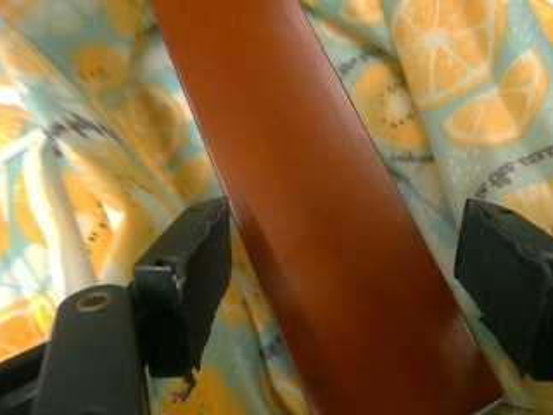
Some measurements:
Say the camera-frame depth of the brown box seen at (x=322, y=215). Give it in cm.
9.6 cm
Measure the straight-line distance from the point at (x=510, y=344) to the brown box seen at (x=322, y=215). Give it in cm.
5.0 cm
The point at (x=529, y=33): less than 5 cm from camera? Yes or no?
no
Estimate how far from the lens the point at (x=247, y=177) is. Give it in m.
0.101 m
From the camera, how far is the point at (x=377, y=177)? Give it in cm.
9.7 cm
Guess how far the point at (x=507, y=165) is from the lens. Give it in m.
0.103 m
